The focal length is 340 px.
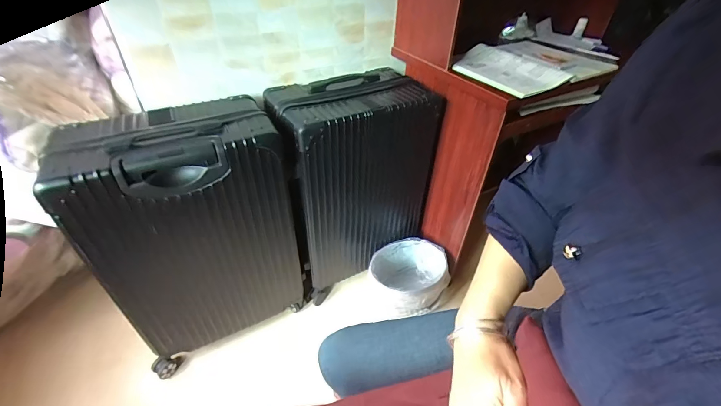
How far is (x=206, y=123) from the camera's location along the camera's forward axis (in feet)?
2.34

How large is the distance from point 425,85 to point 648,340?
873 millimetres

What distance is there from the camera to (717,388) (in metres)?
0.14

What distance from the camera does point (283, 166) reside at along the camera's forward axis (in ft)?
2.47

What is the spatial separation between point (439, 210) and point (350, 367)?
0.69 metres

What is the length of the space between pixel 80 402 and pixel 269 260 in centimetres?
60.2

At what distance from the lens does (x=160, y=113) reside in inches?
29.89

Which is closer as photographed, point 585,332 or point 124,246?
point 585,332

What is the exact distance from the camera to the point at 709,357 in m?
0.14

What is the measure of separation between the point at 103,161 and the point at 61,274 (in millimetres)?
758

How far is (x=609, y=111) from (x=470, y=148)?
708 mm

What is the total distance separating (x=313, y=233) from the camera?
100.0 cm

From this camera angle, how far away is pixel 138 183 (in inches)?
24.70

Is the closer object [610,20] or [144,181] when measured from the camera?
[144,181]

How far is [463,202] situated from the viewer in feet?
3.33

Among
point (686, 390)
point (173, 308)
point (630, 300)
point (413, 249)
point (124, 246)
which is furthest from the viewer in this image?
point (413, 249)

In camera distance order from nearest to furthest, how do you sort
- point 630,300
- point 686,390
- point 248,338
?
point 686,390, point 630,300, point 248,338

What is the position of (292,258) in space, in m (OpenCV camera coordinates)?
(-0.199, 0.164, 0.985)

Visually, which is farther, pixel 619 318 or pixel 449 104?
pixel 449 104

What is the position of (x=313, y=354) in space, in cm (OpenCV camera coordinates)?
(-15.2, 49.4, 109.6)

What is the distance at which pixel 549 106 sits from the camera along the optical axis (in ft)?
2.91

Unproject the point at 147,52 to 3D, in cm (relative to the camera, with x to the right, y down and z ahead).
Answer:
(-48.4, -34.1, 76.2)

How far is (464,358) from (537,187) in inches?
7.45
